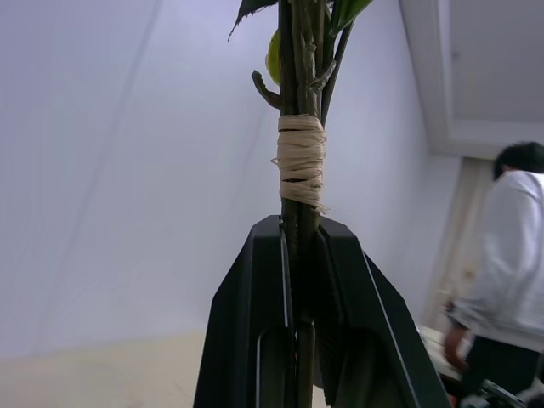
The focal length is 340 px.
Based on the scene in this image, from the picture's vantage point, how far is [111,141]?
532 mm

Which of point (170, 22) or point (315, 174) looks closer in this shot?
point (315, 174)

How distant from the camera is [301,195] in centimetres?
8.6

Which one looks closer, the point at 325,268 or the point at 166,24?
the point at 325,268

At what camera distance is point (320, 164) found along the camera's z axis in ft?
0.29

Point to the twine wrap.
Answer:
(301, 158)

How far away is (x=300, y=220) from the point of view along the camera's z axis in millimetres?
86

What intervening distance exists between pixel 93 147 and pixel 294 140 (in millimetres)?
515

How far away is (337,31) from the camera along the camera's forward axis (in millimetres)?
90

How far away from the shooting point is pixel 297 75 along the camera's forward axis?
8.8 cm

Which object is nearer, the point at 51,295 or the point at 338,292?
the point at 338,292

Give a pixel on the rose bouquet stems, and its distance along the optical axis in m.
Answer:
[299, 256], 0.085 m

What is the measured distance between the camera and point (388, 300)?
63 millimetres

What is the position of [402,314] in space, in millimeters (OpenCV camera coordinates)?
(24, 20, 62)

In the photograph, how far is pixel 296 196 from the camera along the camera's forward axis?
0.284ft

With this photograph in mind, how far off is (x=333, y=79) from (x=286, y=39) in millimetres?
17

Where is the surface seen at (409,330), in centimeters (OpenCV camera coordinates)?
(2.5, 2.3, 6.1)

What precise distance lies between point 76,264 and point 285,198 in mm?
546
